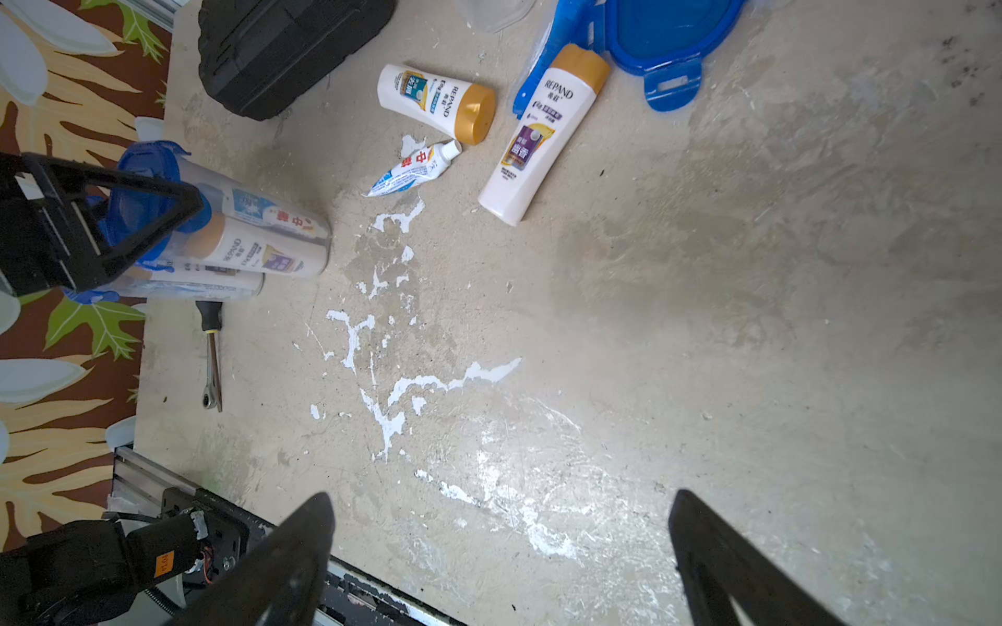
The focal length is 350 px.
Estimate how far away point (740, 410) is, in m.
0.20
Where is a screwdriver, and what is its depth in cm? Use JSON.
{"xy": [210, 324], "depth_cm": 45.9}
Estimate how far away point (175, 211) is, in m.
0.24
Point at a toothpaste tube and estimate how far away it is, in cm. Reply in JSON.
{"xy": [426, 164], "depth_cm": 31.3}
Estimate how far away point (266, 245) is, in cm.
32.7
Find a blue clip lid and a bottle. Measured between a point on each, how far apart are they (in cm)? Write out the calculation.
Blue clip lid: pixel (151, 157), depth ≈ 25.8 cm
Bottle: pixel (575, 76), depth ≈ 24.1 cm
Gap in the image plane ≈ 31.1 cm
Depth gap = 25.8 - 24.1 = 1.7 cm
Distance = sqrt(gap in the image plane^2 + depth gap^2) = sqrt(31.1^2 + 1.7^2) = 31.1 cm
